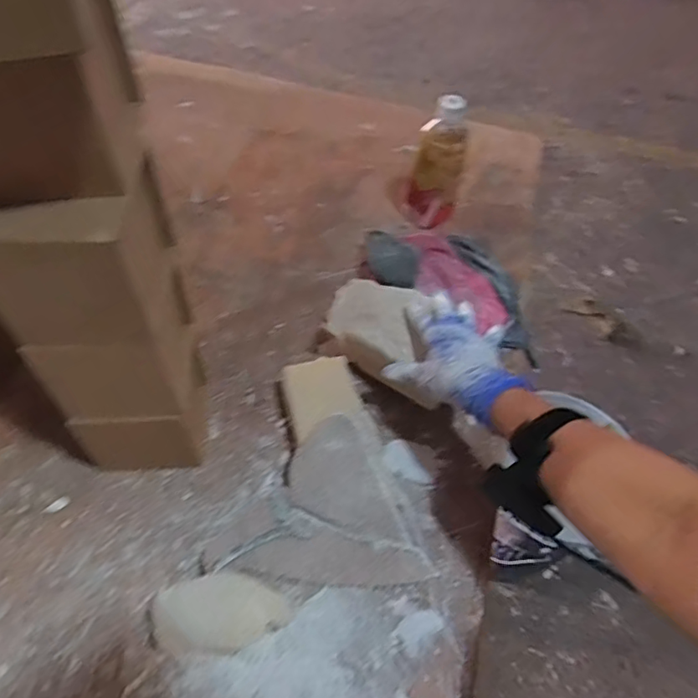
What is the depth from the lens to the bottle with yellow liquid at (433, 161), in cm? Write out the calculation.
Edge pixels: (455, 93), (422, 229)
Physical size across the line of sight: about 19.3 cm
Size in the image = sqrt((455 - 422)^2 + (229 - 93)^2) = 140 px
Focal length: about 570 px
Depth = focal length * physical size / size in the image = 570 * 19.3 / 140 = 78.6 cm
